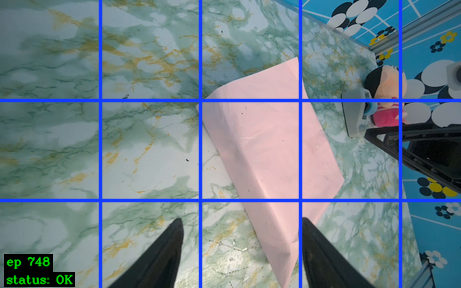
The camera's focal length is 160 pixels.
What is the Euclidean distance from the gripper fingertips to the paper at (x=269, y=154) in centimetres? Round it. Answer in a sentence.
The distance from the fingertips to the paper at (x=269, y=154) is 12cm.

